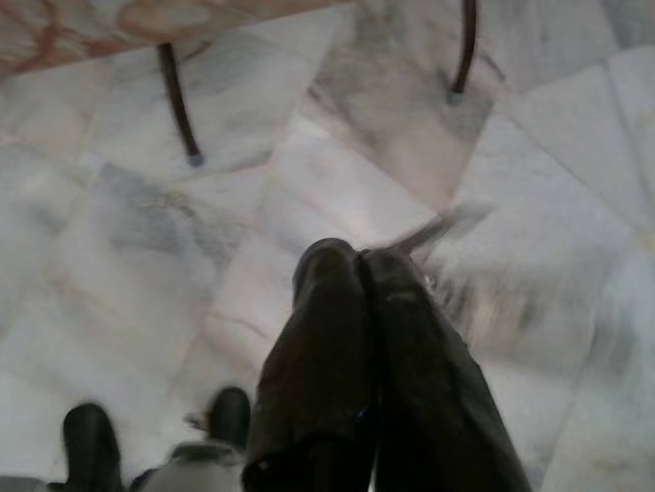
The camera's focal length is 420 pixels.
Looking through the camera, the spot at (255, 72) is about 0.726 m away.
Measured from the camera, the spot at (493, 304) is 0.670 m away.
The spot at (413, 333) sits 0.062 m from the camera.
